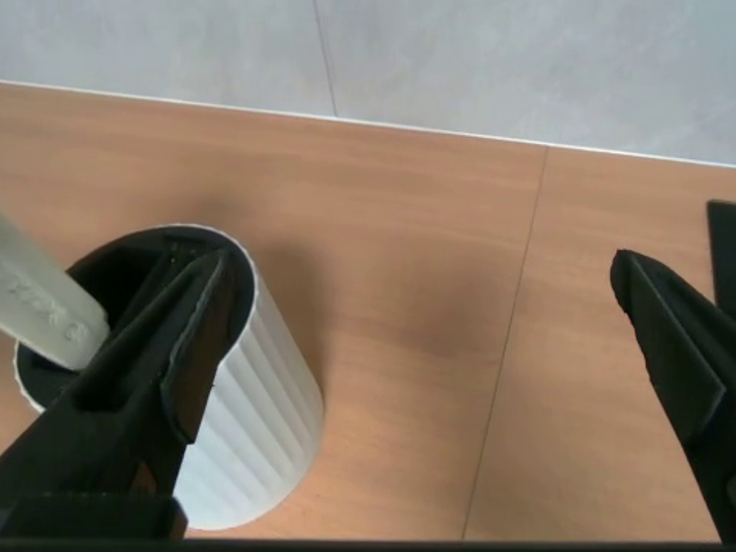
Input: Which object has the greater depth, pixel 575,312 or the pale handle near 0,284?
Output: Pixel 575,312 lies farther out.
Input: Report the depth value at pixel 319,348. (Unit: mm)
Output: Depth: 525mm.
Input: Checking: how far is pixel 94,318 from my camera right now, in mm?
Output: About 282mm.
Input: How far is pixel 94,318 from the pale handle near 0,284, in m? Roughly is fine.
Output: About 0.06m, straight-line.
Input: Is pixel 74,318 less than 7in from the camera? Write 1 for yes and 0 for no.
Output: 0
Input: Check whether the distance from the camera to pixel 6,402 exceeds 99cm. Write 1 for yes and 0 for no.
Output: 0
